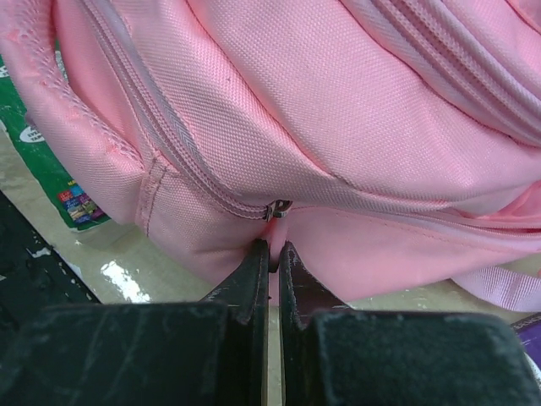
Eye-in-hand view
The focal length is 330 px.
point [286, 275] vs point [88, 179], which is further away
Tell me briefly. Probably point [88, 179].
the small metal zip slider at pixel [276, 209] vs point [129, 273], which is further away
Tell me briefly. Probably point [129, 273].
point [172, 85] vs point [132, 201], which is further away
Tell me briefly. Probably point [132, 201].
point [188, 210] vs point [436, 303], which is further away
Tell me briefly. Probably point [436, 303].
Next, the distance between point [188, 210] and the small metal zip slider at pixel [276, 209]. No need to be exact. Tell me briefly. Estimated: 33 millimetres.
